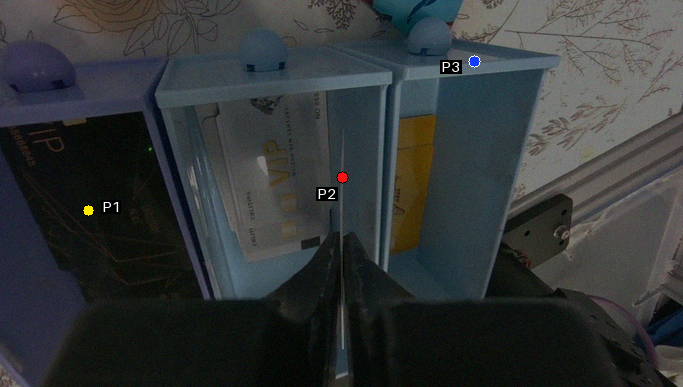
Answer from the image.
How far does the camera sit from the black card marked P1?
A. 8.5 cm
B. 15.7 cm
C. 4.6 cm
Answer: B
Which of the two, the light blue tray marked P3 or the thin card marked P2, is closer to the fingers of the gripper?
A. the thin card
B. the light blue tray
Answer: A
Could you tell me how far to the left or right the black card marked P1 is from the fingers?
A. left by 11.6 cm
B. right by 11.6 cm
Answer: A
